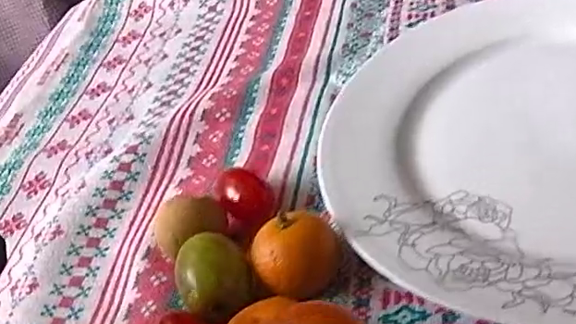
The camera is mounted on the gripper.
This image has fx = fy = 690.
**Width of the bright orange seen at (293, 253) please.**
roughly 0.030 meters

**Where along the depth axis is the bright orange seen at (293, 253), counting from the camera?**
roughly 0.227 meters

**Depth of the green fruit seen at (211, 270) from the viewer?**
roughly 0.231 meters

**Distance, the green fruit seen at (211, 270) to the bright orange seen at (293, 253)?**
roughly 0.029 meters

